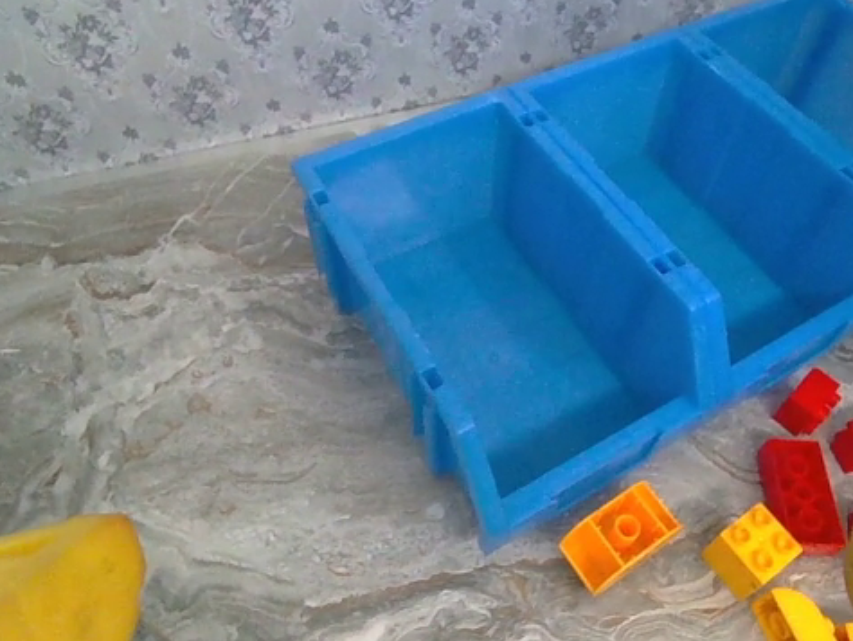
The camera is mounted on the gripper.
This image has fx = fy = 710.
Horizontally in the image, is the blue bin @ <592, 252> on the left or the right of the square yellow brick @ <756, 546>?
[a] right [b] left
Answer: b
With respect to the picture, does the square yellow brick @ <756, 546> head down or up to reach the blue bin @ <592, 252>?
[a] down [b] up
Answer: b
